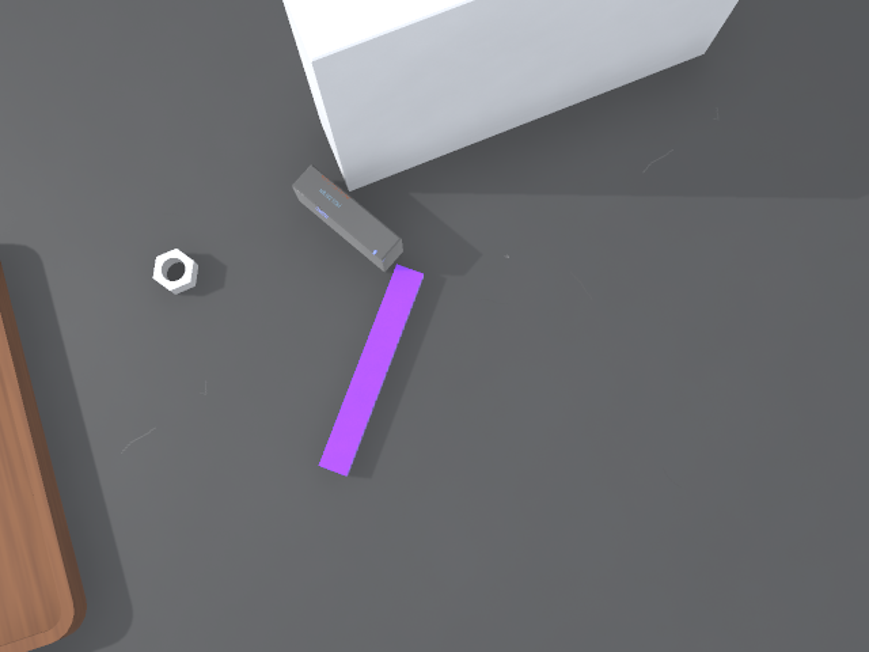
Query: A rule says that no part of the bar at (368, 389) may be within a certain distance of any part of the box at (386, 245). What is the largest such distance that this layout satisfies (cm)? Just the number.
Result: 0.3
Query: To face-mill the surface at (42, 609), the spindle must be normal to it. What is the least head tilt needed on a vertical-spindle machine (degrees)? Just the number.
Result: 0
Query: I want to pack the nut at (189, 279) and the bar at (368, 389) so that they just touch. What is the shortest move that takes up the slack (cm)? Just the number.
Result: 9.4
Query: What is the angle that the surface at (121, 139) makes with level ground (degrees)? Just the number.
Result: 0
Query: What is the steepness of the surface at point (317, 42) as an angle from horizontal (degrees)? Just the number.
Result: 0
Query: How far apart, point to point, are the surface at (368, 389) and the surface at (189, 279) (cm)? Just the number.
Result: 10.7
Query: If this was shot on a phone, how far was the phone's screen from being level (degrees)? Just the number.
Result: 9
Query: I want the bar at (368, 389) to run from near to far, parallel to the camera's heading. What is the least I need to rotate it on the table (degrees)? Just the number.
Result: 19
